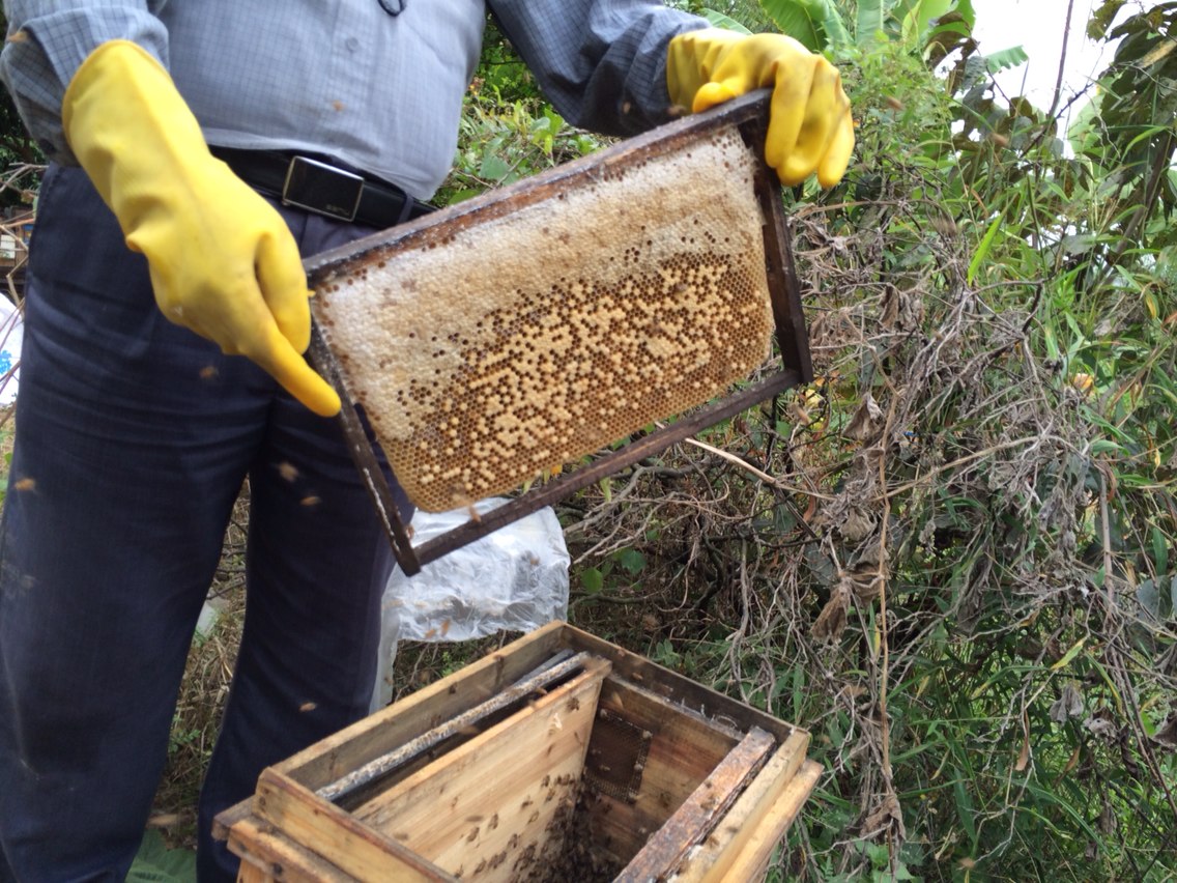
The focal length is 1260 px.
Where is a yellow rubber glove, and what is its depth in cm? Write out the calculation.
Location: (192, 217)
Edges: (86, 61), (326, 415)
Apparent size = √((326 - 86)² + (415 - 61)²) = 428 px
True size ≈ 31.2 cm
Distance = focal length × true size / apparent size = 1260 × 31.2 / 428 = 91.9 cm
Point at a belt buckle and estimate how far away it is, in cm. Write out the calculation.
Location: (321, 189)
Edges: (286, 175), (360, 201)
Apparent size = √((360 - 286)² + (201 - 175)²) = 78 px
True size ≈ 6.7 cm
Distance = focal length × true size / apparent size = 1260 × 6.7 / 78 = 108.2 cm
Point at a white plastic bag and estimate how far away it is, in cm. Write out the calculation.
Location: (476, 586)
Edges: (381, 634), (563, 538)
Apparent size = √((563 - 381)² + (634 - 538)²) = 206 px
True size ≈ 26.0 cm
Distance = focal length × true size / apparent size = 1260 × 26.0 / 206 = 159.0 cm
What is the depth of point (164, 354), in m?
1.069
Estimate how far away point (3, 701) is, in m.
1.148
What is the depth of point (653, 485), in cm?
176.5
